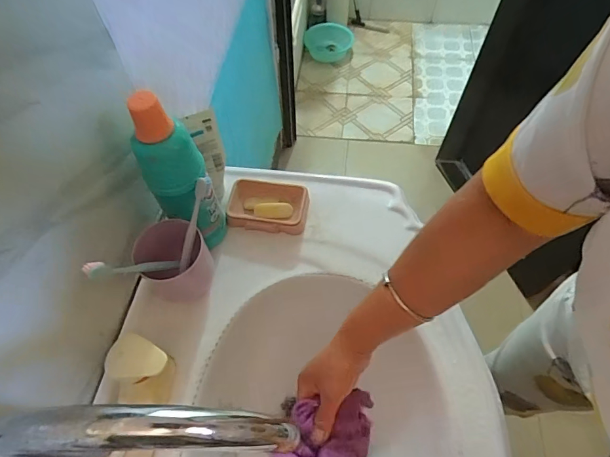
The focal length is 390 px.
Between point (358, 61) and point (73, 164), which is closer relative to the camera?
point (73, 164)

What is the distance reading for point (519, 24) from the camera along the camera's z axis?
109.2 cm

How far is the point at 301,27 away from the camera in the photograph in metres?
1.546

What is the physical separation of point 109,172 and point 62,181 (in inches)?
3.18

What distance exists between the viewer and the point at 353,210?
0.614 m

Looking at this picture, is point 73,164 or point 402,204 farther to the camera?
point 402,204

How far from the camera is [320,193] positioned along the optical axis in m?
0.624

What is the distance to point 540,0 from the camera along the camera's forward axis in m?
1.047

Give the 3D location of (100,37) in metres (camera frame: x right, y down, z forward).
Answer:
(-0.220, -0.206, 0.416)

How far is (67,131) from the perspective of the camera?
1.243 ft

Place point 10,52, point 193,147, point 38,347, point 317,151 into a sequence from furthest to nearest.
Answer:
point 317,151, point 193,147, point 38,347, point 10,52

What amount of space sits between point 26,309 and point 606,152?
19.21 inches

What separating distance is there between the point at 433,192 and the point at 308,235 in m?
1.125

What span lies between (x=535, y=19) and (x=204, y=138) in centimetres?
104.5

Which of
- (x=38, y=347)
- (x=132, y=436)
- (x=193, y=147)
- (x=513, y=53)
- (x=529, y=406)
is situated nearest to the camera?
(x=132, y=436)

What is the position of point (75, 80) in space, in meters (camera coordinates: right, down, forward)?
(-0.233, -0.150, 0.390)

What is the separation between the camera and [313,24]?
1905mm

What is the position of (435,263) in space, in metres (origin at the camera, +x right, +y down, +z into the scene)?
(0.122, 0.034, 0.370)

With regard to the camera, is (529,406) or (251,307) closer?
(251,307)

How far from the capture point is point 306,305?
568mm

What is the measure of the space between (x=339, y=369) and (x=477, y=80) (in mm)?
1090

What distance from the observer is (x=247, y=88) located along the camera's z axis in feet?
4.091

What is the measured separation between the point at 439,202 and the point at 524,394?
1010 millimetres
